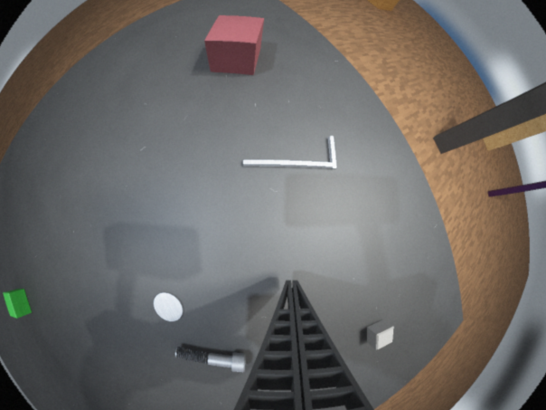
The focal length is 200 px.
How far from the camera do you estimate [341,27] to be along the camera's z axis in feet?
3.507

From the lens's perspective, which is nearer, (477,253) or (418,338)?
(418,338)

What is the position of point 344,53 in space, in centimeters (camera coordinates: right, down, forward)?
(49.5, -105.1, 103.2)

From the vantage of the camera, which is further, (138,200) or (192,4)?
(192,4)

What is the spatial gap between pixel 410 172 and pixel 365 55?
4.968ft

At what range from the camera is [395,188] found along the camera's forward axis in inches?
5.76

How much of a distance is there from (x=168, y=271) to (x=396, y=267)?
7.07 inches

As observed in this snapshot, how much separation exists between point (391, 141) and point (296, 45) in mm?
130

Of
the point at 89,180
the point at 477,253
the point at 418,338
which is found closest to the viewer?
the point at 89,180

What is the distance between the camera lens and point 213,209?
5.01 inches

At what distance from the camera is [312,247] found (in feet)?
0.437

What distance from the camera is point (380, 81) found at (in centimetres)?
104.5

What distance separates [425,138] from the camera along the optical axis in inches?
41.50

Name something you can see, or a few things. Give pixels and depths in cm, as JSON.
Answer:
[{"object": "hex key", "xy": [296, 162], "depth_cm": 13.2}, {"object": "block", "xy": [380, 334], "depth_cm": 11.7}, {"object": "bolt", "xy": [213, 358], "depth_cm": 10.7}, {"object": "coin", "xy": [168, 306], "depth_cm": 11.5}]

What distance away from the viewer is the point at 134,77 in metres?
0.126

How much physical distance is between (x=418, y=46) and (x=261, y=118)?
2.498 metres

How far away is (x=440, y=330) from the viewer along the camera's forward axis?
0.144m

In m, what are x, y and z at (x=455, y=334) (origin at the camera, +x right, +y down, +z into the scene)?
(1.689, 1.215, 0.986)
